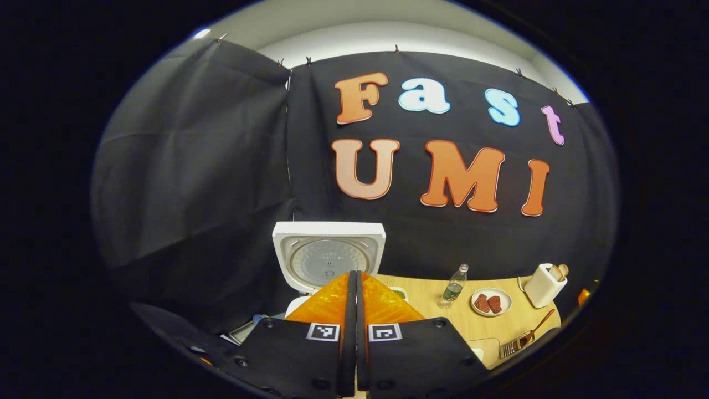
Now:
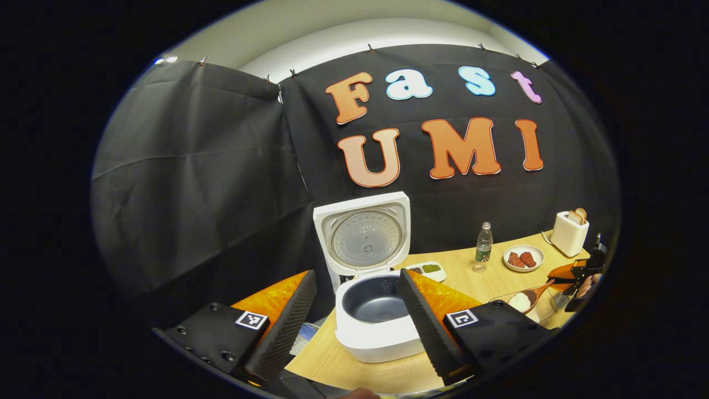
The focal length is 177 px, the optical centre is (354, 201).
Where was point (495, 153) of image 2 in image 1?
[496, 191]
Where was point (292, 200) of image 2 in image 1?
[271, 194]
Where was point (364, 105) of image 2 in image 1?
[371, 108]
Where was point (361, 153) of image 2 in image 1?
[354, 160]
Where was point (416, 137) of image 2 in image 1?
[416, 155]
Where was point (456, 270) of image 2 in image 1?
[420, 301]
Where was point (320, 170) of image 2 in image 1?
[308, 168]
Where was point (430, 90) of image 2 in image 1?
[447, 106]
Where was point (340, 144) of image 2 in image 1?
[334, 145]
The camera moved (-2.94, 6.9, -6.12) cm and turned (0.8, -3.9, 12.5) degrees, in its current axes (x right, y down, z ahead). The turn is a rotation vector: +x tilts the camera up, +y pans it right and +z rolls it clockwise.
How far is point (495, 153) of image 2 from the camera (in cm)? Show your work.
In image 1: (496, 191)
Lens distortion: too large to triangulate
Depth ≈ 58.7 cm
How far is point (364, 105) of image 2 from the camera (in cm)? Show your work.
In image 1: (371, 108)
Lens distortion: too large to triangulate
Depth ≈ 80.8 cm
